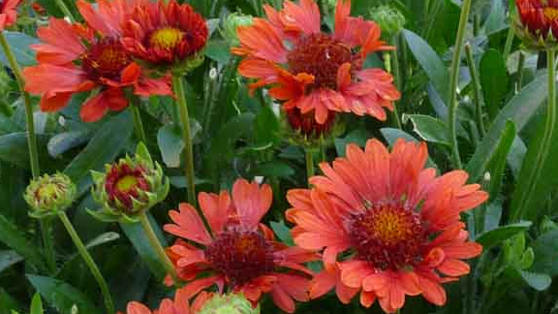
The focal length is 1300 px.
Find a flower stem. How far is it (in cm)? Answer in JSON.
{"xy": [28, 107], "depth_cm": 51.9}
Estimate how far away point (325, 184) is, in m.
0.445
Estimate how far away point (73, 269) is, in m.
0.547
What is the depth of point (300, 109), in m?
0.474
